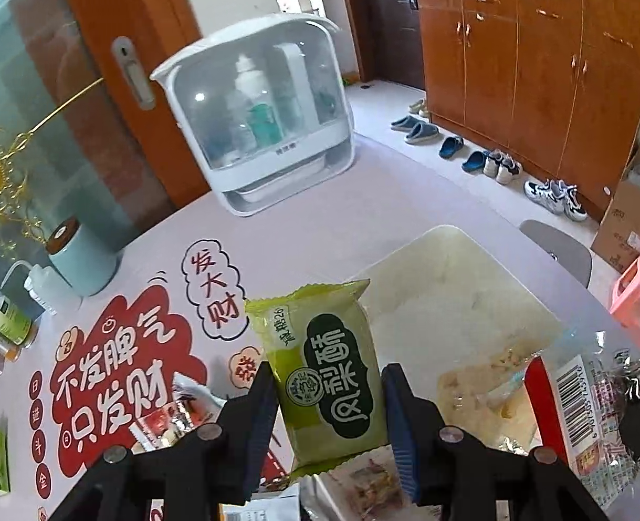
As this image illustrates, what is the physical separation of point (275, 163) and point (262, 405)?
418 mm

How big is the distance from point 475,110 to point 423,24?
613mm

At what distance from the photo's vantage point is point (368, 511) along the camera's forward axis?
0.193 meters

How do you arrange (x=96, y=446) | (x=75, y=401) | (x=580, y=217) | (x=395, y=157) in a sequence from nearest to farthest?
1. (x=96, y=446)
2. (x=75, y=401)
3. (x=395, y=157)
4. (x=580, y=217)

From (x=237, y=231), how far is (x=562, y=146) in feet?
5.159

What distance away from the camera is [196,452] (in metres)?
0.065

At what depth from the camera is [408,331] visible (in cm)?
33.0

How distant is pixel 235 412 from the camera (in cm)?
8.5

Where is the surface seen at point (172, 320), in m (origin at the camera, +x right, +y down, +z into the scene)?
(-0.209, 0.082, 0.418)

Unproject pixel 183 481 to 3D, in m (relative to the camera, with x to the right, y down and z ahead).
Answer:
(-0.031, 0.048, 0.055)

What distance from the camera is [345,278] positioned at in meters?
0.402

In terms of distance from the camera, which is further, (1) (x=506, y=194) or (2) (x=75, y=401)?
(1) (x=506, y=194)

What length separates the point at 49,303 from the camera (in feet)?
1.486

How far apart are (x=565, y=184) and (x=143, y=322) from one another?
5.935 ft

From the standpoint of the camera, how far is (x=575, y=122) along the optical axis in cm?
104.5

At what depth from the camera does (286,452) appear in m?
0.276

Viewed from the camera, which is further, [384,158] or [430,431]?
[384,158]

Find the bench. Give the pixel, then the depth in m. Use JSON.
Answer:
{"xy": [432, 207], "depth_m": 0.449}
